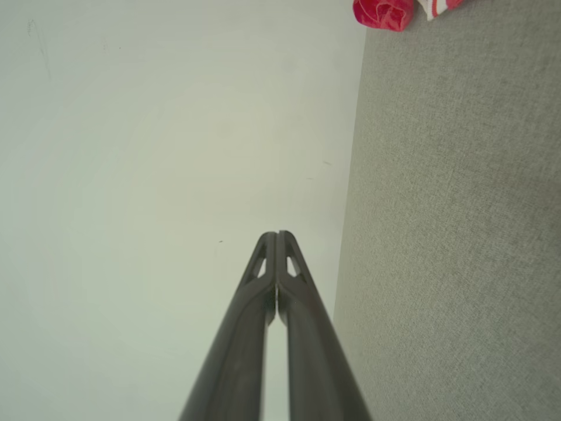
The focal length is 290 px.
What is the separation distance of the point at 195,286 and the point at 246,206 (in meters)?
0.25

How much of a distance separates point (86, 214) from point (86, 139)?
16.3 cm

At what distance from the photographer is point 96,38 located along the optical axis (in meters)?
0.50

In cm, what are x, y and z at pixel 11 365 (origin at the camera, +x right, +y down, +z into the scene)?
(-71.8, 41.0, 71.7)

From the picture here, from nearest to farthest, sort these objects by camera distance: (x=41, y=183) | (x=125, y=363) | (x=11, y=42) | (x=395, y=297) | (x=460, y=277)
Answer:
(x=460, y=277) → (x=395, y=297) → (x=11, y=42) → (x=41, y=183) → (x=125, y=363)

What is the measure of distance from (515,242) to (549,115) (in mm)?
60

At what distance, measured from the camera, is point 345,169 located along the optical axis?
1.960ft

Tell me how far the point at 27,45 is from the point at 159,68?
0.22 m

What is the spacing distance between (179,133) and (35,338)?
65.4cm

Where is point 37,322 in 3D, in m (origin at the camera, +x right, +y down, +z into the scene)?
(-0.603, 0.276, 0.683)

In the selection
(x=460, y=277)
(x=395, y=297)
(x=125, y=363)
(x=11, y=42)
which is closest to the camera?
(x=460, y=277)

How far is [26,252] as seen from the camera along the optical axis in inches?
25.43

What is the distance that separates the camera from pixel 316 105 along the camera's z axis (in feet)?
1.80

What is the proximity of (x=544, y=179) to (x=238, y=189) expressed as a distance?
53.1 centimetres

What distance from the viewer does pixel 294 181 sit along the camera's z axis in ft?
2.00

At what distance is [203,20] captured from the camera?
494 mm

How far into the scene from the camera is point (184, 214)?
63.6 cm

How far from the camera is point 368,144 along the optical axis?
35.3 cm

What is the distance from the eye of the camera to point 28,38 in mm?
492

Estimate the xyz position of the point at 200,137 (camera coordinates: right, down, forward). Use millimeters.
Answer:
(-156, -141, 570)

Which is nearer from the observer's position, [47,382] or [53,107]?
[53,107]

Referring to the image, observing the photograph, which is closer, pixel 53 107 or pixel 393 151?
pixel 393 151

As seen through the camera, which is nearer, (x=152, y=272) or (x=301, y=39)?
(x=301, y=39)
